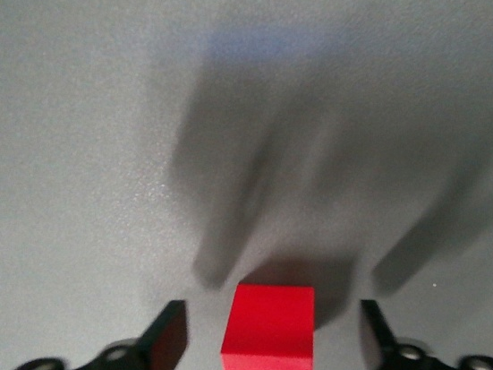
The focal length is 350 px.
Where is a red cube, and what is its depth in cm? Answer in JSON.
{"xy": [269, 336], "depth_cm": 13.5}
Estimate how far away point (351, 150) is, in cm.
12.4
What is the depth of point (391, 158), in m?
0.125
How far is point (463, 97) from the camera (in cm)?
11.3
